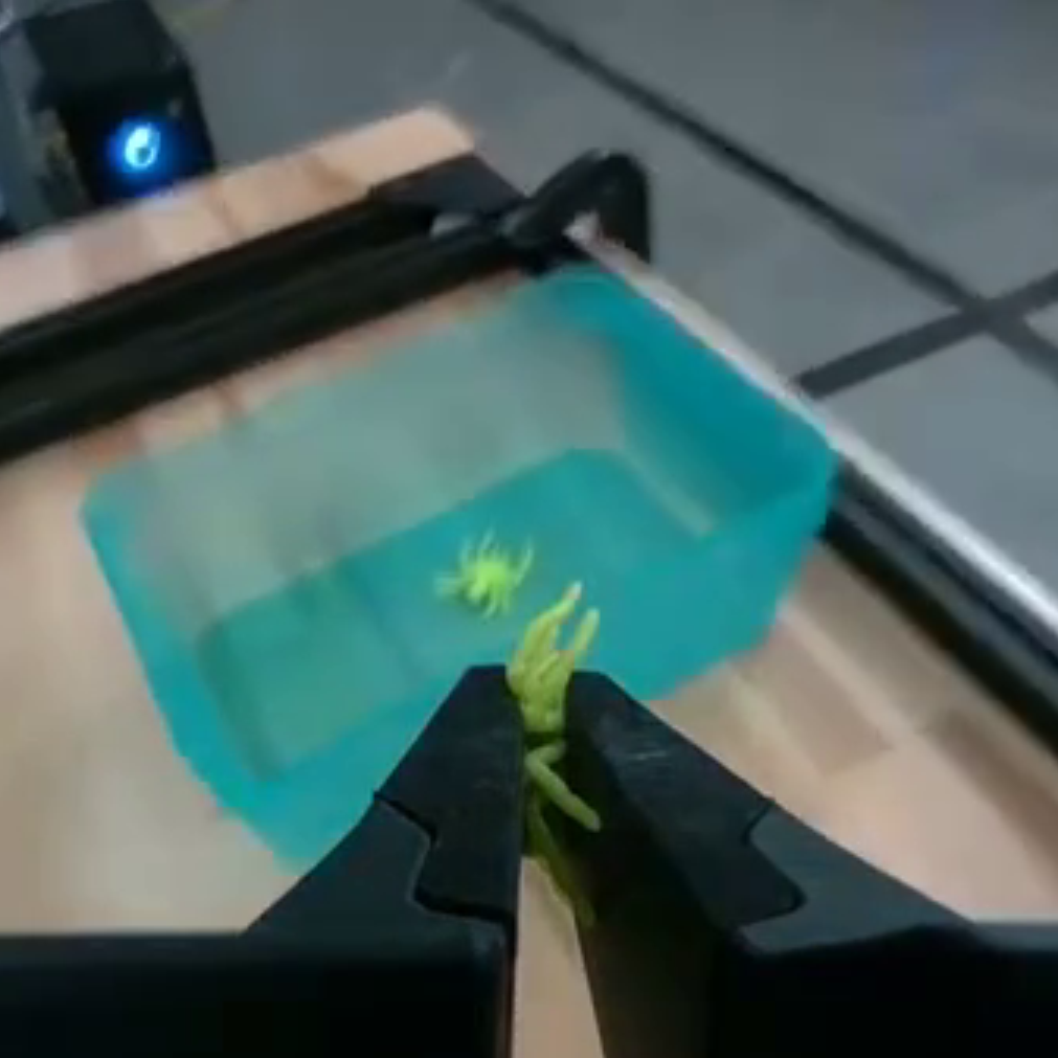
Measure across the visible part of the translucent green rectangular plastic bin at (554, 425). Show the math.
Physical size: about 18.3 cm
Edge pixels: (155, 692), (771, 400)
Size in pixels = sqrt((771 - 155)^2 + (692 - 400)^2) = 682 px
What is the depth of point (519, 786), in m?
0.078
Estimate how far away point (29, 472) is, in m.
0.413
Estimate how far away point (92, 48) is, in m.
1.674
